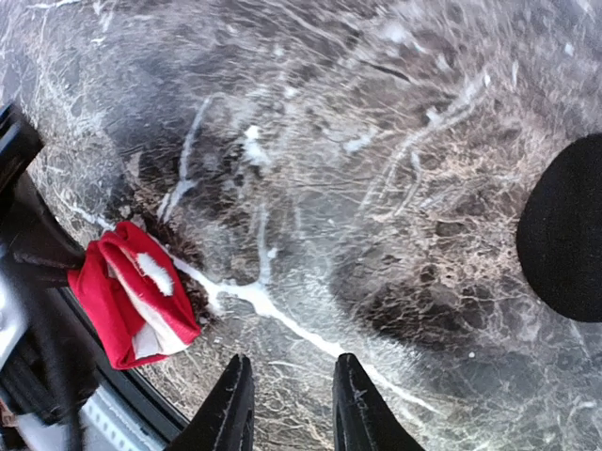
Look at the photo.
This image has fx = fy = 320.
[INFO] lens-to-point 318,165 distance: 0.13 meters
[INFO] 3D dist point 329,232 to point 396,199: 0.03 meters
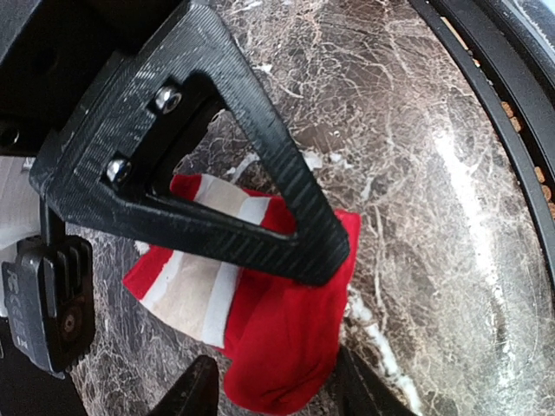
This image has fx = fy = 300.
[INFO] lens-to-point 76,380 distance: 0.18 meters
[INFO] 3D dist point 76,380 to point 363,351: 0.23 meters
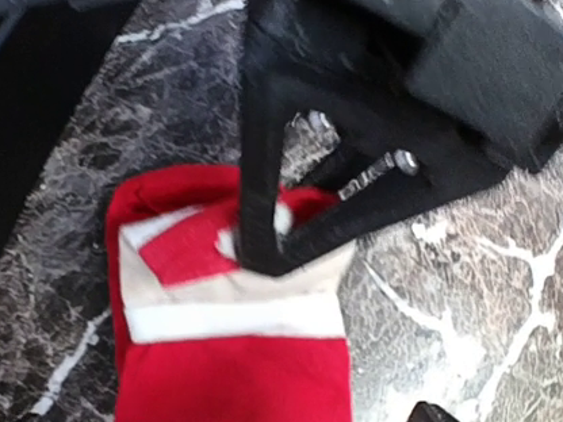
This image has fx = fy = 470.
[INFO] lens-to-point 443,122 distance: 0.09 meters
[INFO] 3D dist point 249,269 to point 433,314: 0.10 meters
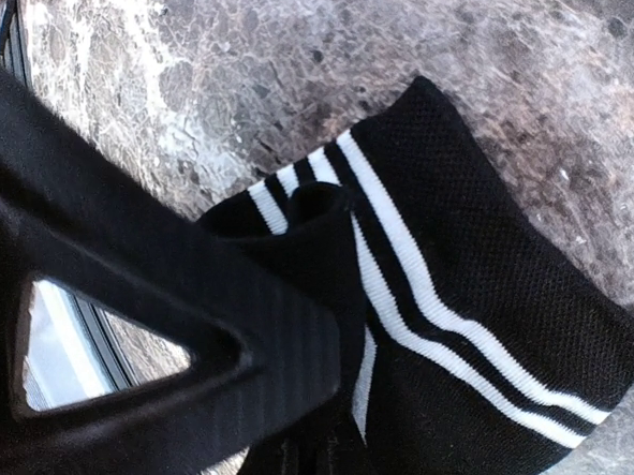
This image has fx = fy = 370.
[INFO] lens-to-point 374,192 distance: 0.06 meters
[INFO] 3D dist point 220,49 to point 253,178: 0.04 meters
